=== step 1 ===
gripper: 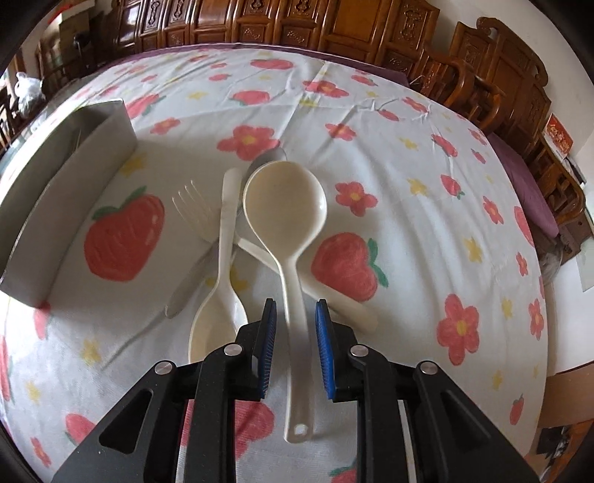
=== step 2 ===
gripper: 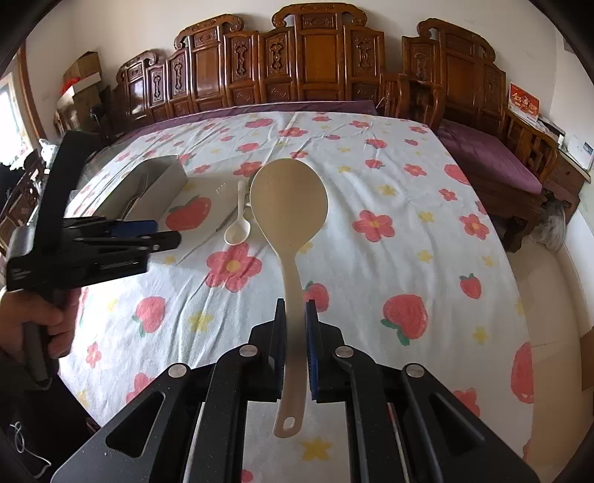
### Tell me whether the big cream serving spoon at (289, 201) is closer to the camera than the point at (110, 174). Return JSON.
{"value": true}

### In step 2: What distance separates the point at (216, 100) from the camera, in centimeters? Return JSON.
{"value_cm": 116.3}

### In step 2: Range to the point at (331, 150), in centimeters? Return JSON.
{"value_cm": 41.9}

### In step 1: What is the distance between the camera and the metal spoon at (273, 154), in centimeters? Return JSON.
{"value_cm": 17.0}

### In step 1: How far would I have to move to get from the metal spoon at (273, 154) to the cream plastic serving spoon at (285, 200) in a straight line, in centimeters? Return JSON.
{"value_cm": 5.2}

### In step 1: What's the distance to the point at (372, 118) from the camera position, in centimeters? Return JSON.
{"value_cm": 24.9}

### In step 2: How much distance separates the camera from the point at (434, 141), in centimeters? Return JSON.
{"value_cm": 46.0}

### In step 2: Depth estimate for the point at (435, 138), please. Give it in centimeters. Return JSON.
{"value_cm": 47.0}

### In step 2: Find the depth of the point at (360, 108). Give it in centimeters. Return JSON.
{"value_cm": 92.8}

